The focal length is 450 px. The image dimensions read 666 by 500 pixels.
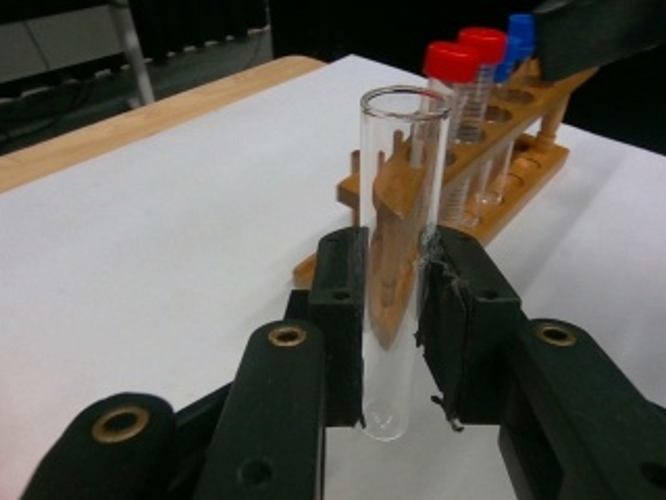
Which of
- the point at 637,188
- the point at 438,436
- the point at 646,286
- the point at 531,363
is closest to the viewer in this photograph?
the point at 531,363

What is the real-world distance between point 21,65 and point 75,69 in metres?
0.515

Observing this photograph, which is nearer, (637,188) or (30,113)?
(637,188)

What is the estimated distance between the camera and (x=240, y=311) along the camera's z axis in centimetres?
24.9

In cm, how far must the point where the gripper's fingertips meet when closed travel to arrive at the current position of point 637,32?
11.4

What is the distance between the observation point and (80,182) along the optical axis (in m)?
0.339

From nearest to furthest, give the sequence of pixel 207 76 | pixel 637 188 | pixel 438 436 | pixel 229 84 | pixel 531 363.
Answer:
1. pixel 531 363
2. pixel 438 436
3. pixel 637 188
4. pixel 229 84
5. pixel 207 76

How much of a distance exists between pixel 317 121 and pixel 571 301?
0.264 metres

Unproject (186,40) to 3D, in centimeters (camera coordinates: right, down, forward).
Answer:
(-69.6, -99.6, 216.2)

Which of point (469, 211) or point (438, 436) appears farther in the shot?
point (469, 211)

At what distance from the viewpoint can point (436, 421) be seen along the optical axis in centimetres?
20.1

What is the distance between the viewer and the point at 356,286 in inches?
3.11

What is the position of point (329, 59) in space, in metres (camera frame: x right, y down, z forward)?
(-0.008, -0.562, 1.328)

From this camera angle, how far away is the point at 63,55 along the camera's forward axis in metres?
1.477

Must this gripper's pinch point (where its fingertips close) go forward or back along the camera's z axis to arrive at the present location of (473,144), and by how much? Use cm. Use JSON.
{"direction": "forward", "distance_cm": 10.2}

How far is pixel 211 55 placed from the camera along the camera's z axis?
220.2 cm

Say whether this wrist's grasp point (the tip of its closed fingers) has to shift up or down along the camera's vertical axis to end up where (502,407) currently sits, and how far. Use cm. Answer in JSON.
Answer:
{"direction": "down", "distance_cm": 2.1}

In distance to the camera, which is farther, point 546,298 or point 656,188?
point 656,188

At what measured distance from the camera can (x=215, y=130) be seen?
0.401m

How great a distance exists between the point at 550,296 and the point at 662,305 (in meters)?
0.066

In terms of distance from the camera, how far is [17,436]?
0.647 ft

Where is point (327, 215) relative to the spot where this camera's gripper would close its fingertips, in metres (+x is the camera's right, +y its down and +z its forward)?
(-0.018, -0.030, 0.199)

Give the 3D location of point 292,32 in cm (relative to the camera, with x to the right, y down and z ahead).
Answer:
(-12.3, -67.0, 138.9)

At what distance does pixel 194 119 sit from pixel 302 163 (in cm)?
12.7

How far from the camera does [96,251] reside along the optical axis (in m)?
0.284

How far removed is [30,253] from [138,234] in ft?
0.208

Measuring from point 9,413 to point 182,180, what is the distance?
7.41 inches
